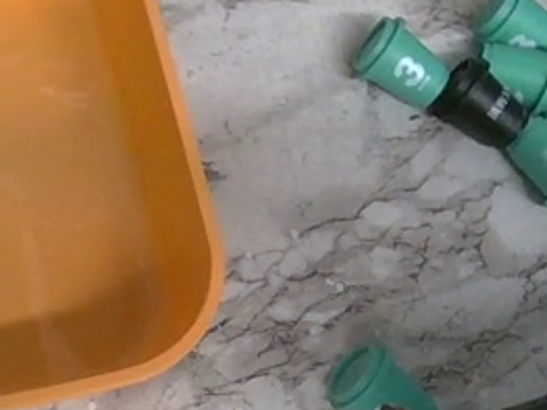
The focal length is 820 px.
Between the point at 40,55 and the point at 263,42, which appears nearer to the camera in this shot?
the point at 40,55

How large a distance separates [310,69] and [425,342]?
0.16 meters

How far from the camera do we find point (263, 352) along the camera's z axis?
374mm

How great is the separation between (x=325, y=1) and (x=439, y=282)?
0.17 m

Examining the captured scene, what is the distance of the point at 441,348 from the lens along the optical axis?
0.40 meters

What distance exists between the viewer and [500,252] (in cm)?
43.4

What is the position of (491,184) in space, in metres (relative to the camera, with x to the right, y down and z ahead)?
(0.115, -0.009, 0.451)

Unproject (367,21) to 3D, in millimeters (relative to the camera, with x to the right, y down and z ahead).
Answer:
(50, -99, 473)

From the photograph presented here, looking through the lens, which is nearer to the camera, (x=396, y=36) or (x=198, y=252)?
(x=198, y=252)

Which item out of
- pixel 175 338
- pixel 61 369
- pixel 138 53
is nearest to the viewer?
pixel 175 338

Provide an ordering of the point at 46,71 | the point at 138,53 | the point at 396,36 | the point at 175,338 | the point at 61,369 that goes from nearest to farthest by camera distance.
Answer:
the point at 175,338
the point at 61,369
the point at 138,53
the point at 46,71
the point at 396,36

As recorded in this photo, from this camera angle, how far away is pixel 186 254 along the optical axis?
1.113ft

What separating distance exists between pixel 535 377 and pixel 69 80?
0.892 ft

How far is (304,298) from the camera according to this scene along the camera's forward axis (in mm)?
392

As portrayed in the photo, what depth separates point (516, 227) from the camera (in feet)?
1.46

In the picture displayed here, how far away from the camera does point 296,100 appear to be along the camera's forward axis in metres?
0.44

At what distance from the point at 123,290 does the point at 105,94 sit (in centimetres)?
10.0

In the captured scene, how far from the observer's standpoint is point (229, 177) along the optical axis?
40.8cm

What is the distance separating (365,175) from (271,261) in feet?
0.24

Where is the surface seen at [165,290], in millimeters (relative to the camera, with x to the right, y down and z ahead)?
(-48, 38, 360)

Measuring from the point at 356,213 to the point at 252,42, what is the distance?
4.21 inches

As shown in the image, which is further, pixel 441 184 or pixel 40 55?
pixel 441 184

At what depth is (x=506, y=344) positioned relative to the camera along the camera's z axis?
0.41m
